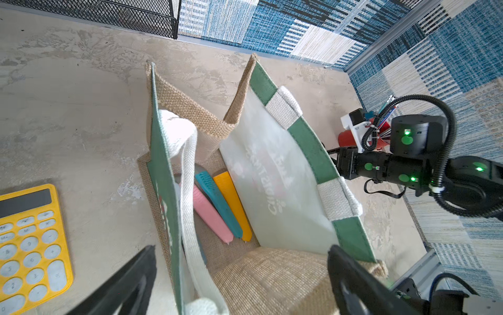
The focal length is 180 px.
Prompt: Which way must you shift to be aligned with the yellow calculator at pixel column 35, row 268: left or right?
Response: left

Prompt: What's the approach distance from the fingertips to the yellow calculator at pixel column 35, row 268 in centimeters?
Response: 7.6 centimeters

Prompt: What's the end-effector-frame vertical offset between the gripper's line and the yellow calculator at pixel column 35, row 268 in centimeters?
Response: down 13.7 centimeters

